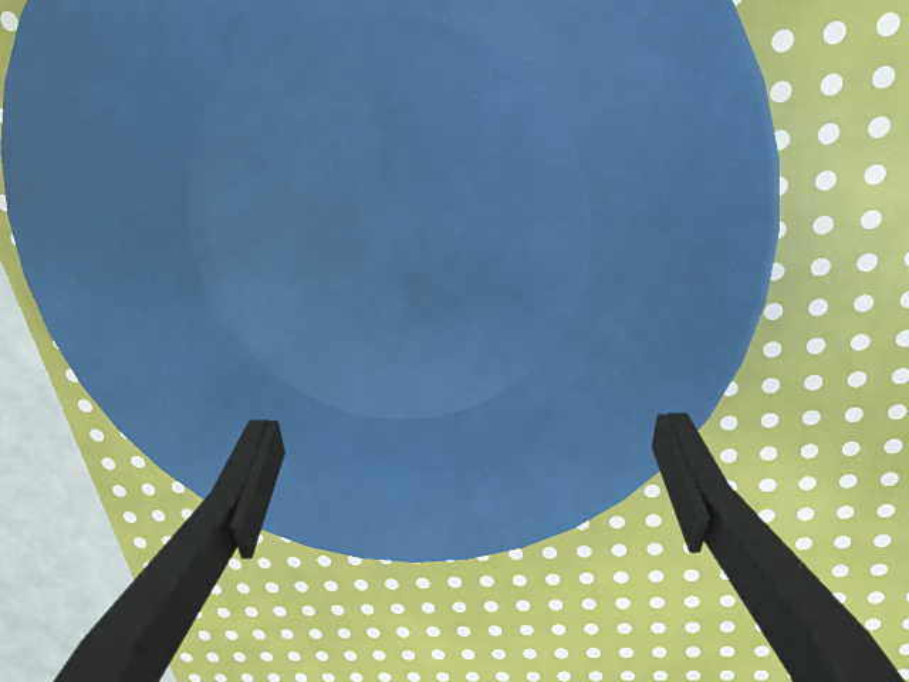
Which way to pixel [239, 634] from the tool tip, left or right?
Going by the photo, left.
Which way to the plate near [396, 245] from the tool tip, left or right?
Going by the photo, left.
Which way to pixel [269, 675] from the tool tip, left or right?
Going by the photo, left.
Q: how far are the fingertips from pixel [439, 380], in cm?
Estimated at 9.3 centimetres.
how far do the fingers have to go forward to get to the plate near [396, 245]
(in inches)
About 3.6 inches.
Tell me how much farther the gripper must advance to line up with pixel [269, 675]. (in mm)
Roughly 65 millimetres ahead of the tips.
